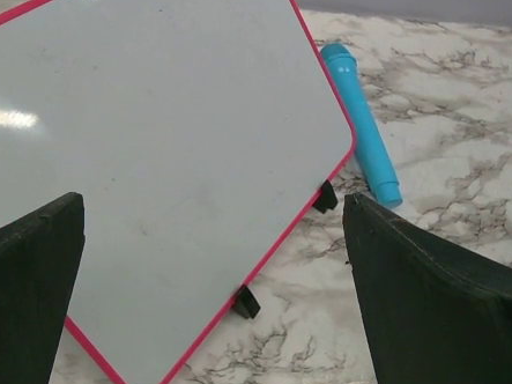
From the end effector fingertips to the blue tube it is 0.394 m.
